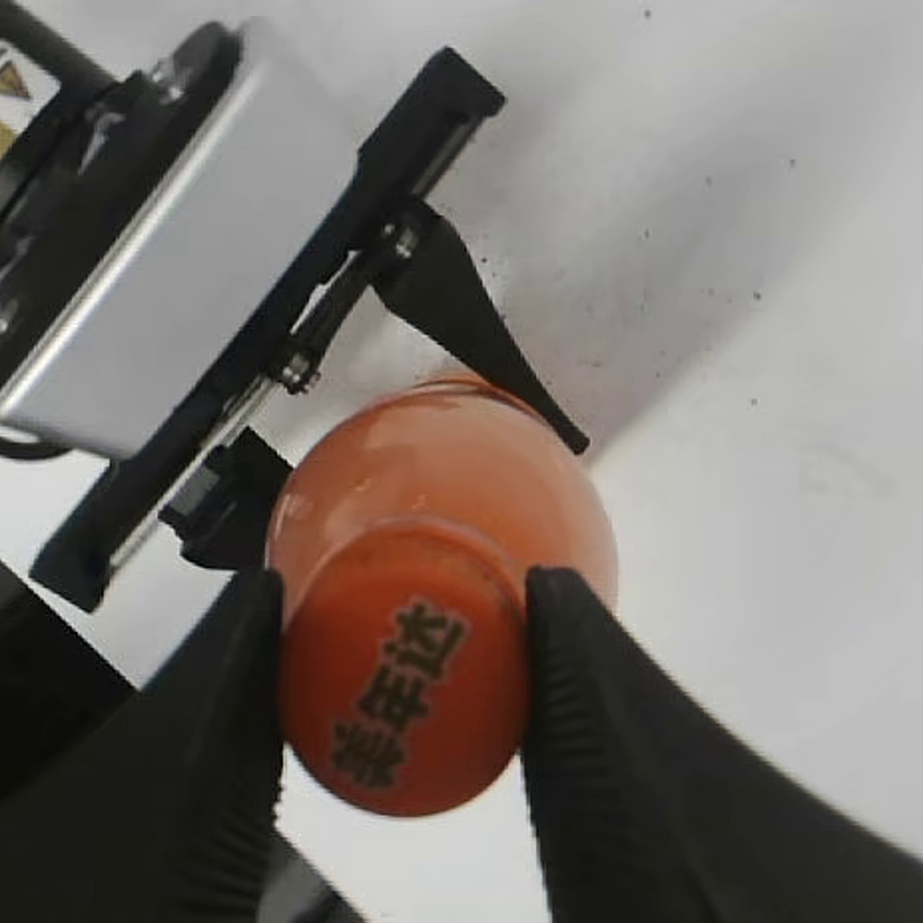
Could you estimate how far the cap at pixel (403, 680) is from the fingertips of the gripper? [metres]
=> 0.014 metres.
